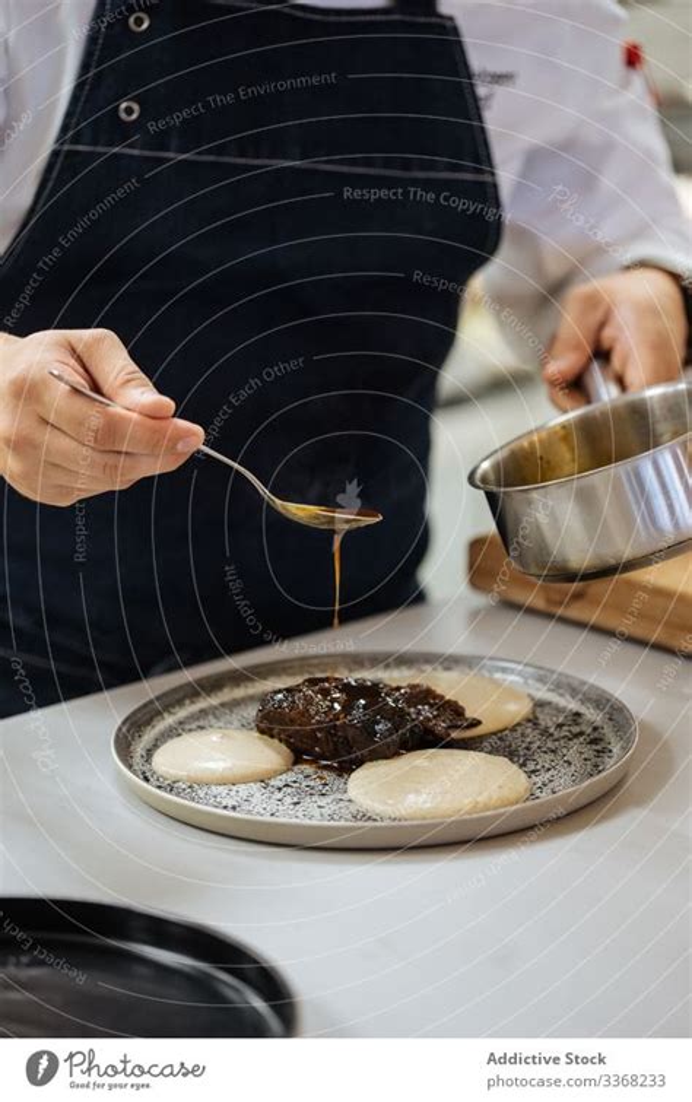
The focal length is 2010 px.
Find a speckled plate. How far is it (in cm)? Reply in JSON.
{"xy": [318, 797], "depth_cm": 100.5}
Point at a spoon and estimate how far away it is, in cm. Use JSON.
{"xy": [276, 502], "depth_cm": 107.3}
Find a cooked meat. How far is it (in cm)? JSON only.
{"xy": [358, 718], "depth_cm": 103.7}
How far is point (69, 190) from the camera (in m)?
1.099
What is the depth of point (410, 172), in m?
1.239
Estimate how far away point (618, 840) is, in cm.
98.0
